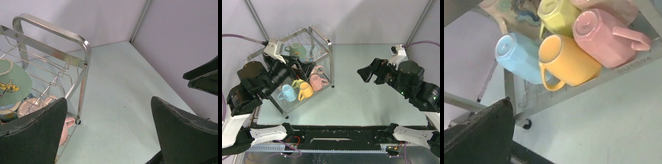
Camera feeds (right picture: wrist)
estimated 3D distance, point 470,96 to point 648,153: 57.7 cm.
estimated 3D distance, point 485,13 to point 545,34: 20.1 cm.
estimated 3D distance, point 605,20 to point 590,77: 13.1 cm.
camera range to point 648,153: 55.1 cm.
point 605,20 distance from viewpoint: 50.5 cm.
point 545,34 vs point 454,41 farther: Point 454,41.
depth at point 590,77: 59.9 cm.
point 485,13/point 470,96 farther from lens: Point 470,96.
